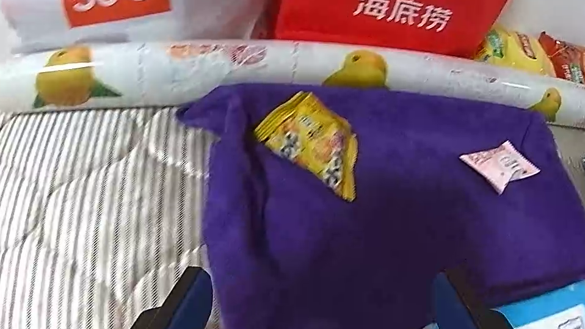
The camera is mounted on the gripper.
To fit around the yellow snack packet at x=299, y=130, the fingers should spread 0.046 meters.
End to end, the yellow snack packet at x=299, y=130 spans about 0.080 meters.
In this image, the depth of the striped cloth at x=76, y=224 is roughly 0.229 meters.
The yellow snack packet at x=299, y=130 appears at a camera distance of 0.267 meters.
